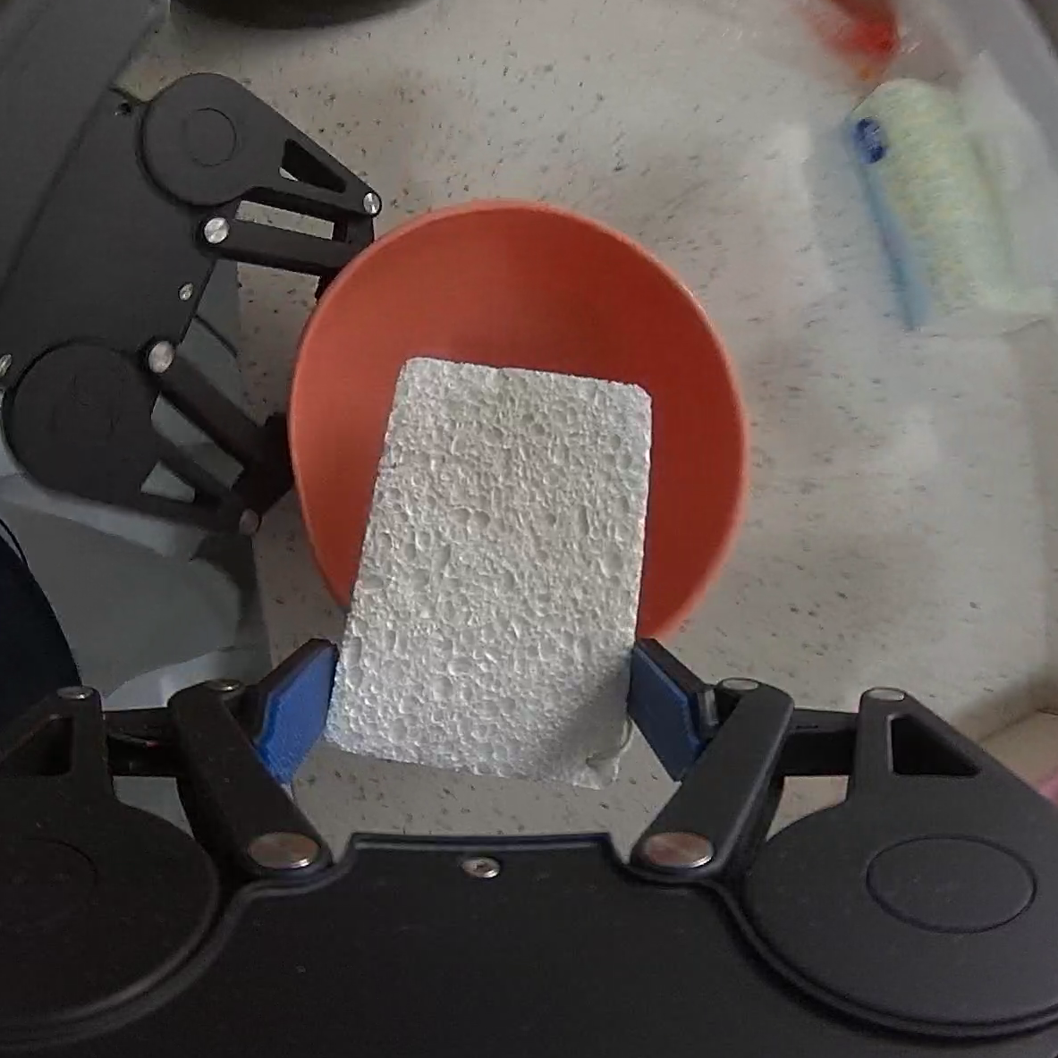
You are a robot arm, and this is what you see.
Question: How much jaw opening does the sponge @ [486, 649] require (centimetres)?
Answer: 5.8 centimetres.

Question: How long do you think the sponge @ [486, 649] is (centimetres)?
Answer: 8.7 centimetres.

